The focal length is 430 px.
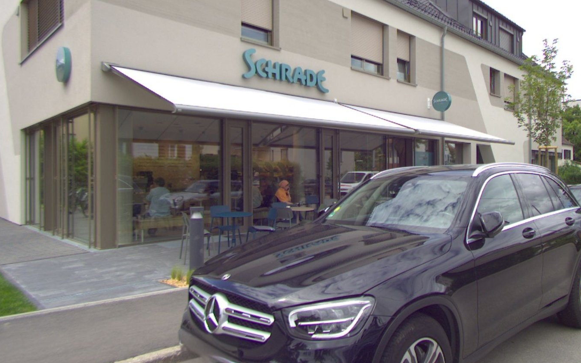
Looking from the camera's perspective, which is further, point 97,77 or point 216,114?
point 97,77

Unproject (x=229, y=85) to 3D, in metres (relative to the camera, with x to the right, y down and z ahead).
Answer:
(-1.27, -1.98, 9.24)

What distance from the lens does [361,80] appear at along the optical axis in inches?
506

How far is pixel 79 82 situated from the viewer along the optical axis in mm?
8595

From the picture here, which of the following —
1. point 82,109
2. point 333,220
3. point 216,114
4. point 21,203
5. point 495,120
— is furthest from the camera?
point 495,120

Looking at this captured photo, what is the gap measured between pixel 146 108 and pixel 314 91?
4.53 meters

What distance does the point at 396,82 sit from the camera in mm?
14086

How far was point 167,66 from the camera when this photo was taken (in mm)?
8986

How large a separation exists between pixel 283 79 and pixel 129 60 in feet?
12.4

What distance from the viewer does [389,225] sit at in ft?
15.6

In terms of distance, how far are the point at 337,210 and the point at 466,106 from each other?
49.6ft

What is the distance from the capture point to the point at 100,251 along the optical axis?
26.5ft

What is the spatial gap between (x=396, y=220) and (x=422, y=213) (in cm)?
31

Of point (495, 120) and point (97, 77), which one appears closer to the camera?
point (97, 77)

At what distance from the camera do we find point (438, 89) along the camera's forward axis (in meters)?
15.7

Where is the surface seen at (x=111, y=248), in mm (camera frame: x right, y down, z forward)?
(-3326, 1199, 8432)

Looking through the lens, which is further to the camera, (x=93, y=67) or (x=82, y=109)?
(x=82, y=109)

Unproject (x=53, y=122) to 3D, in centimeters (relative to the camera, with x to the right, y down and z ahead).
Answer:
(-580, -140, 1112)

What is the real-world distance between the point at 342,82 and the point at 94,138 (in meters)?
6.79

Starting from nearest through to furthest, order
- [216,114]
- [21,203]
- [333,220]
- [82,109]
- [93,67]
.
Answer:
[333,220] < [216,114] < [93,67] < [82,109] < [21,203]

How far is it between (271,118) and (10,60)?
1127 cm

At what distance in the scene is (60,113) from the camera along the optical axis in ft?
32.1

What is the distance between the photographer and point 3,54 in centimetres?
1501
